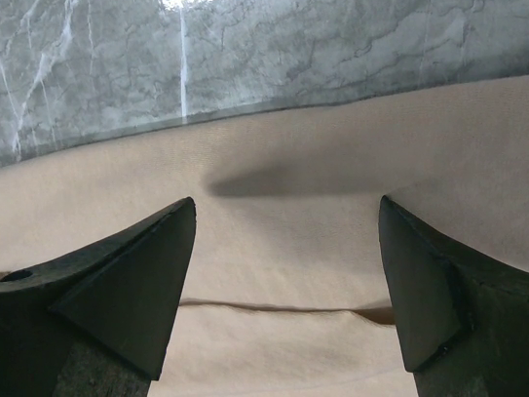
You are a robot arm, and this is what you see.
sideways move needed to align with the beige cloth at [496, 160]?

Right by 2.8 inches.

